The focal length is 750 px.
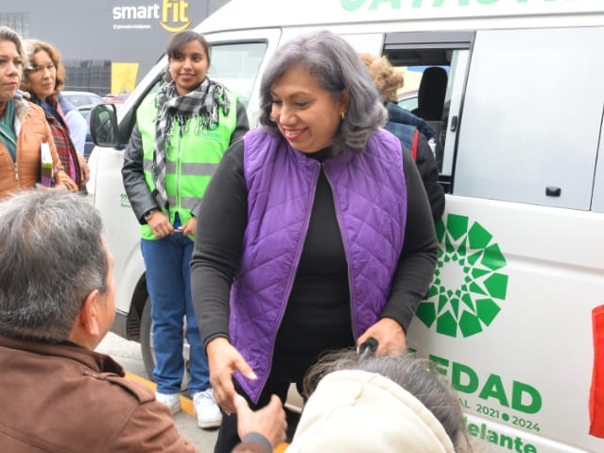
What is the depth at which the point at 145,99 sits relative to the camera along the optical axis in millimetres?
4339

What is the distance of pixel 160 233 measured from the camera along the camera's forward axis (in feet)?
12.6

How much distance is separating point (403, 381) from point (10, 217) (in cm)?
82

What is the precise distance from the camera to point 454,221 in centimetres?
300

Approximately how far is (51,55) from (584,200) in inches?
137

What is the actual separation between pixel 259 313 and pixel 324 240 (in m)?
0.31

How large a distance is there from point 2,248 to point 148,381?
3.48m

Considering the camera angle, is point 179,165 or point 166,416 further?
point 179,165

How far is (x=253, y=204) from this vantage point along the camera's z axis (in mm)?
2344

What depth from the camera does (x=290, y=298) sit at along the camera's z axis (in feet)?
7.64

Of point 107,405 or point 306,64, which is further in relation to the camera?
point 306,64

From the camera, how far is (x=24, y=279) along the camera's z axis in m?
1.43

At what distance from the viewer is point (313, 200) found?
7.56 feet

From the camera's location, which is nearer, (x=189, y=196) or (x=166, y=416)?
(x=166, y=416)

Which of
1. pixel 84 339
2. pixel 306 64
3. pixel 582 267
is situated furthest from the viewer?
pixel 582 267

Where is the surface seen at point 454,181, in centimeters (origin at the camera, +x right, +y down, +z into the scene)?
(62, -18, 306)

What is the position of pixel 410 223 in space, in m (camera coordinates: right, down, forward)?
(0.36, -0.01, 2.48)

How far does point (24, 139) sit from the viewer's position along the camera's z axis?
3646mm

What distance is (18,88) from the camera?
3969 mm

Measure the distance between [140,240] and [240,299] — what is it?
76.8 inches

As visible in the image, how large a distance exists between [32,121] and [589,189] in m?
2.61

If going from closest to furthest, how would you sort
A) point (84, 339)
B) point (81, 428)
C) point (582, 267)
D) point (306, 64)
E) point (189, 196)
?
point (81, 428)
point (84, 339)
point (306, 64)
point (582, 267)
point (189, 196)

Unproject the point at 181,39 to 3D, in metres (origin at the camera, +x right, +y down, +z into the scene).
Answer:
(-0.62, -0.96, 3.89)
